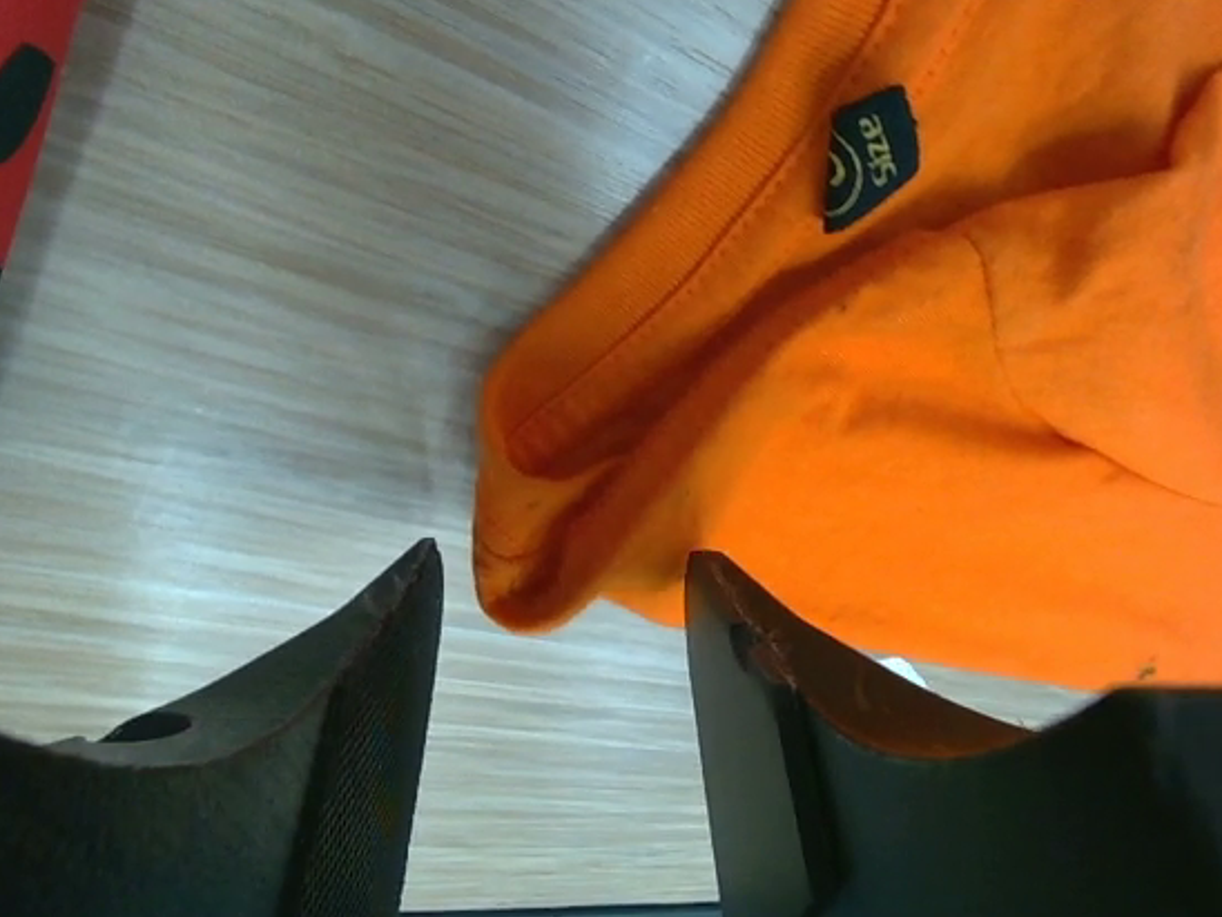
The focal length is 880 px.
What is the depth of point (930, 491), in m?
0.169
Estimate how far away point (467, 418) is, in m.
0.143
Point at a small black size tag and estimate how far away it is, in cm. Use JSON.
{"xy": [877, 130], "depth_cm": 11.3}
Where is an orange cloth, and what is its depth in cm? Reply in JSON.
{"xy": [984, 420], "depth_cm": 15.7}
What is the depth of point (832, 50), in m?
0.112
